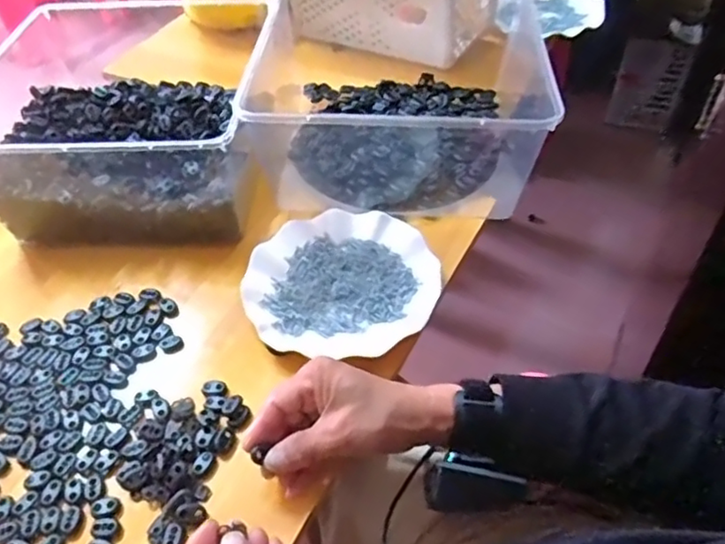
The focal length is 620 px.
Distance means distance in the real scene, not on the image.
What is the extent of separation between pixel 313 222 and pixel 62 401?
0.29 m

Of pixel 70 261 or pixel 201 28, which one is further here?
pixel 201 28

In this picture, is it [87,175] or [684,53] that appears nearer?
[87,175]

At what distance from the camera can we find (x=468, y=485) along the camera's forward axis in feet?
1.44

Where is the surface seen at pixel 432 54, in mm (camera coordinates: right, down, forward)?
(99, -310, 881)

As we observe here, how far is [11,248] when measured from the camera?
659mm

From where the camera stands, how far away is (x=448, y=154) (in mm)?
717

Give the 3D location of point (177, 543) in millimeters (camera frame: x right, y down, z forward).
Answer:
(-135, 197, 446)

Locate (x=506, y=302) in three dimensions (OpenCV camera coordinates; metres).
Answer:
(0.281, 0.060, 1.210)

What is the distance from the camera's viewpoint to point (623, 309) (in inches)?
48.28

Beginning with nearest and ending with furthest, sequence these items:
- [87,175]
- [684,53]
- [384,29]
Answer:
1. [87,175]
2. [384,29]
3. [684,53]

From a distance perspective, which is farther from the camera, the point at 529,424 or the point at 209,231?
the point at 209,231

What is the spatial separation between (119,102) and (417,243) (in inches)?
15.88

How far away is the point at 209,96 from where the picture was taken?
2.363 ft

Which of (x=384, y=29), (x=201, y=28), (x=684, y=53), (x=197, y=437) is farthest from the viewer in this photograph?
(x=684, y=53)

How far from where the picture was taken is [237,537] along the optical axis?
1.244 feet

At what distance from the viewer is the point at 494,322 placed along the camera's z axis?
1.18 meters

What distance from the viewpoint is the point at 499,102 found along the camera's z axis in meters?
0.80

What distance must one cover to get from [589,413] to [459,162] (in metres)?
0.36

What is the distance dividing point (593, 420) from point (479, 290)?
78.6 cm

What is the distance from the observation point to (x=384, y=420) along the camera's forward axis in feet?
1.41

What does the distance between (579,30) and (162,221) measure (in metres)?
0.67

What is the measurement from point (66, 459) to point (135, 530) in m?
0.09
